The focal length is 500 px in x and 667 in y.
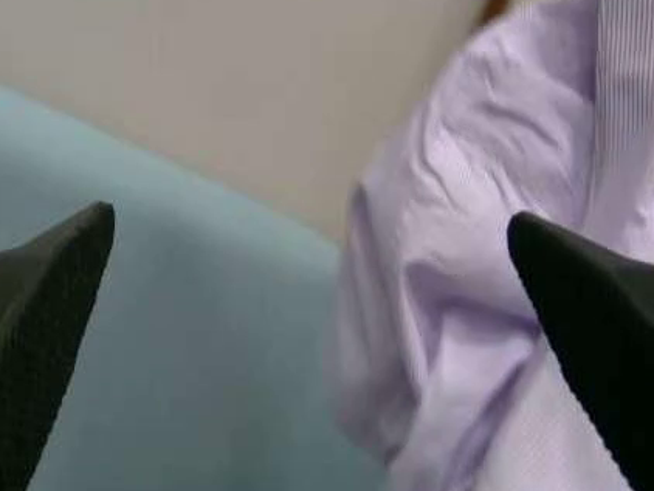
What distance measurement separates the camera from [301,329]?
0.80 meters

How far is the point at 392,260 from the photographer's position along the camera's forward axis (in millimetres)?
262

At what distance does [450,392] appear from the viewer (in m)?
0.26

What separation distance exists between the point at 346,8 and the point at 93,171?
1.535 ft

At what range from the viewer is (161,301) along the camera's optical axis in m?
0.57

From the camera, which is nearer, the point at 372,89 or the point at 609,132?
the point at 609,132

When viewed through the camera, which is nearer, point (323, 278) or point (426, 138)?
point (426, 138)

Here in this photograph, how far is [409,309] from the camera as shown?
0.26m

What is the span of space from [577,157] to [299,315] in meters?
0.56

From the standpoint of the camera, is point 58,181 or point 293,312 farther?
point 293,312

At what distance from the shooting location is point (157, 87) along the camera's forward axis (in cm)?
60.5

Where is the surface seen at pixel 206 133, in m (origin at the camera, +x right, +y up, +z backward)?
(-0.168, 0.116, -0.681)

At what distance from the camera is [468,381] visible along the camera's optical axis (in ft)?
0.84

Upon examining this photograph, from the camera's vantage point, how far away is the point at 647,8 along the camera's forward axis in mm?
251

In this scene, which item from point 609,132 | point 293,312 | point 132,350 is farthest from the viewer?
point 293,312

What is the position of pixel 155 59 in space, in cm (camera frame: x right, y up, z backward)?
(-21.0, 17.0, -59.1)

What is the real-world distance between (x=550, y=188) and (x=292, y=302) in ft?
1.72

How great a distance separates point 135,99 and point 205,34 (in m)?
0.11

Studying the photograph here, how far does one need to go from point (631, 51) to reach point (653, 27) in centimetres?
1.1

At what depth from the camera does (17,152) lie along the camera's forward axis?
0.41 m

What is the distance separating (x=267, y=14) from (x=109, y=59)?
0.23m

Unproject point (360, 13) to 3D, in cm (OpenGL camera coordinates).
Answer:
(5.1, 28.3, -82.1)

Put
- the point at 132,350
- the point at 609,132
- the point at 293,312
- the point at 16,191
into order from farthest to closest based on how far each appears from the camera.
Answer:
1. the point at 293,312
2. the point at 132,350
3. the point at 16,191
4. the point at 609,132
